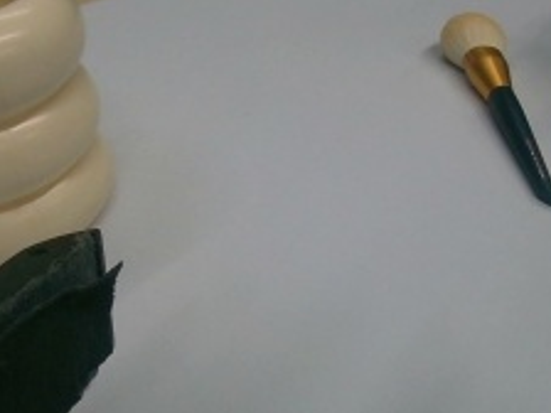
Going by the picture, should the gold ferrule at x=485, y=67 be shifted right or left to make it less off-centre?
left
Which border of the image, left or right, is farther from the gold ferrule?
left
